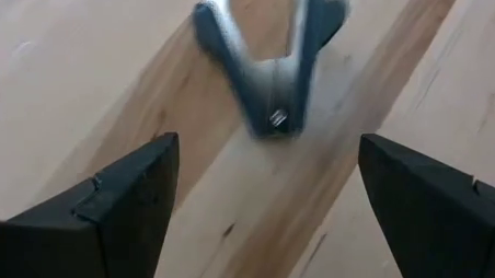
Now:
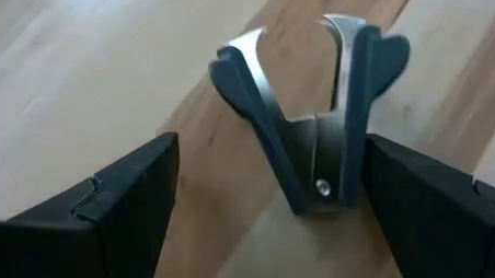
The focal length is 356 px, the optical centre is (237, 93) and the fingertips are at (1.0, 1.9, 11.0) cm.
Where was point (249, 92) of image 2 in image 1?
[222, 41]
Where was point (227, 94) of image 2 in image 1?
[203, 41]
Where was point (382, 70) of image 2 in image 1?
[327, 24]
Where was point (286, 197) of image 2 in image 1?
[249, 127]
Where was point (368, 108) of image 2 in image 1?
[316, 55]
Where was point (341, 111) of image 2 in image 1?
[294, 56]
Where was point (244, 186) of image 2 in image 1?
[214, 119]
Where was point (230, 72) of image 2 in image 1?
[206, 23]
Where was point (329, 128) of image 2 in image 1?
[284, 70]
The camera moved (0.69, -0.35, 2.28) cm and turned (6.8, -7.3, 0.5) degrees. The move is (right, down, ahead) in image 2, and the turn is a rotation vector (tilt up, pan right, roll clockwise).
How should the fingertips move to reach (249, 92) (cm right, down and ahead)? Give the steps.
Match in image 1: (222, 41)
Lens distortion: small
Without the rotation = (222, 41) rotated by (-6.8, 7.3, -0.5) degrees = (267, 84)
Shift in x = 267 - 249 = 18 px
Pixels from centre = 267 - 237 = 30 px
Depth = (focal length · move right - pixels from centre · move ahead) / shift = (356 · 0.69 - 30 · 2.28) / 18 = (245.64 - 68.4) / 18 = 177.24 / 18 = 9.8 cm
Right of the camera = (x - centre x) · depth / focal length = (249 - 237) · 9.8 / 356 = 0.3 cm
Down from the camera = (y - centre y) · depth / focal length = (92 - 93) · 9.8 / 356 = 0.0 cm
From the fingertips = (right, down, depth) - fingertips = (0.3, 0.0, 9.8) - (1.0, 1.9, 11.0) = (-0.7, -1.9, -1.2) cm
If I closed now, would that point be between the fingertips? no
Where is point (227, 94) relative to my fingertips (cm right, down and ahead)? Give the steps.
Match in image 1: (203, 41)
Lens distortion: small
Without the rotation = (203, 41) rotated by (-6.8, 7.3, -0.5) degrees = (248, 84)
Shift in x = 248 - 227 = 21 px
Pixels from centre = 248 - 237 = 11 px
Depth = (focal length · move right - pixels from centre · move ahead) / shift = (356 · 0.69 - 11 · 2.28) / 21 = (245.64 - 25.08) / 21 = 220.56 / 21 = 10.5 cm
Right of the camera = (x - centre x) · depth / focal length = (227 - 237) · 10.5 / 356 = -0.3 cm
Down from the camera = (y - centre y) · depth / focal length = (94 - 93) · 10.5 / 356 = 0.0 cm
From the fingertips = (right, down, depth) - fingertips = (-0.3, 0.0, 10.5) - (1.0, 1.9, 11.0) = (-1.3, -1.9, -0.5) cm
If I closed now, would that point be between the fingertips? no
